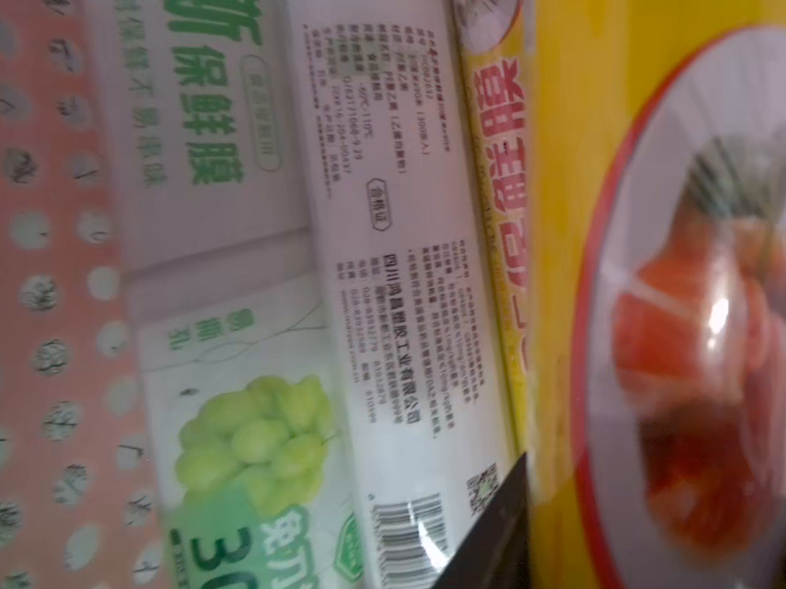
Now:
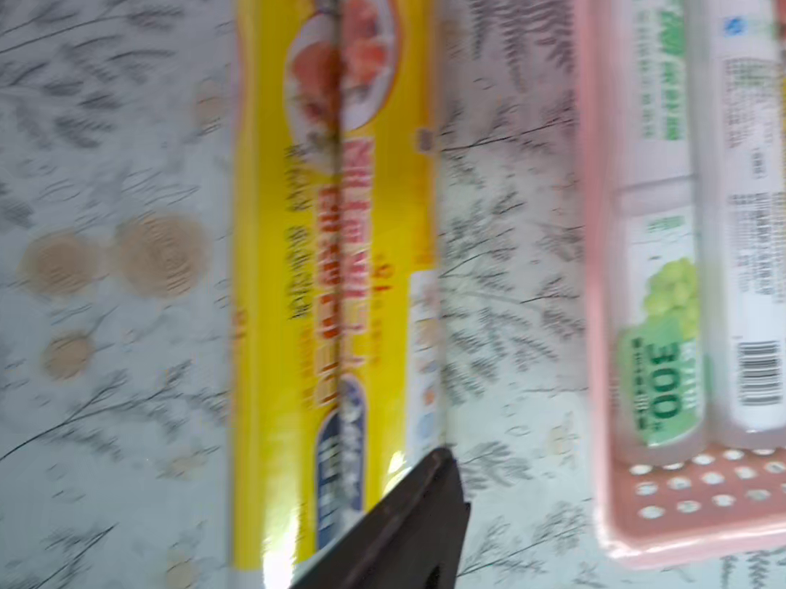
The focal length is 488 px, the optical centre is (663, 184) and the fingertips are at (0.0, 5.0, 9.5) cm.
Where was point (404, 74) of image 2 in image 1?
out of view
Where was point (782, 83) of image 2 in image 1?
[457, 59]
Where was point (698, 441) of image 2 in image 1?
out of view
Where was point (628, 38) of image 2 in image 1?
[104, 9]
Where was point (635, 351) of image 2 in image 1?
[176, 550]
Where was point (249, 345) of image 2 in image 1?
out of view
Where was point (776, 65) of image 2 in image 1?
[421, 31]
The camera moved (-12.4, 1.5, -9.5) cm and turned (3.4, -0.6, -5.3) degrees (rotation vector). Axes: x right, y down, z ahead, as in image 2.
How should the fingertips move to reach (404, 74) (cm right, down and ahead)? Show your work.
Same point in image 1: out of view, so can't triangulate
Depth by eye ≈ 22.3 cm
Right of the camera ≈ -11.8 cm
Down from the camera ≈ -4.7 cm
Offset = (right, down, depth) − fingertips = (-11.8, -4.7, 22.3) − (0.0, 5.0, 9.5) = (-11.8, -9.7, 12.8) cm
If I closed now, would that point be between the fingertips? no
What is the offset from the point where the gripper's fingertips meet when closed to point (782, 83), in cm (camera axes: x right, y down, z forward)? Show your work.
Same point in image 1: (457, 59)
Lens distortion: small
With the camera's turn undone = (457, 59) rotated by (-3.4, 0.6, 5.3) degrees = (477, 72)
Parallax in x = 477 − 782 = -305 px
Pixels from centre = 477 − 663 = -186 px
Depth = (focal length × move right − pixels from centre × move ahead) ÷ parallax = (488 × (-12.4) − (-186) × (-9.5)) ÷ (-305) = (-6051.2 − 1767) ÷ (-305) = -7818.2 ÷ (-305) = 25.6 cm
Right of the camera ≈ 6.3 cm
Down from the camera ≈ -5.0 cm
Offset = (right, down, depth) − fingertips = (6.3, -5.0, 25.6) − (0.0, 5.0, 9.5) = (6.3, -10.0, 16.1) cm
If I closed now, would that point be between the fingertips? no
